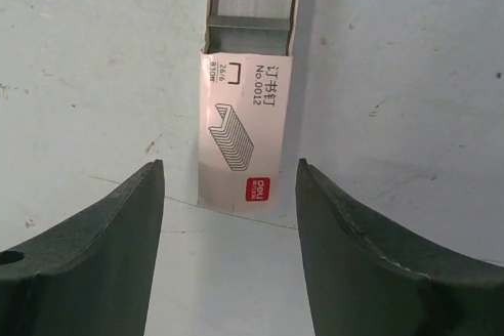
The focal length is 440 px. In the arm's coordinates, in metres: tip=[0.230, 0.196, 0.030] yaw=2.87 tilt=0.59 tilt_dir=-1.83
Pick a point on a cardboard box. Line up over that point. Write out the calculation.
Cardboard box: at (246, 71)
Going straight down, the gripper lands at: (228, 171)
Error right in the image ≈ 0.005 m
Error up in the image ≈ 0.034 m
Image right, in the arm's axes = (cos(yaw), sin(yaw)) = (cos(2.87), sin(2.87)) = (-0.963, 0.268)
Image up, in the arm's axes = (-sin(yaw), cos(yaw)) = (-0.268, -0.963)
Move = error right × image right + error up × image up = 0.005 × (-0.963, 0.268) + 0.034 × (-0.268, -0.963) = (-0.014, -0.031) m
New position = tip + move = (0.230, 0.196) + (-0.014, -0.031) = (0.216, 0.165) m
Length of the move = √((-0.014)² + (-0.031)²) = 0.034 m
Lined up already (within 0.02 m)? 0.034 ≥ 0.02, so no
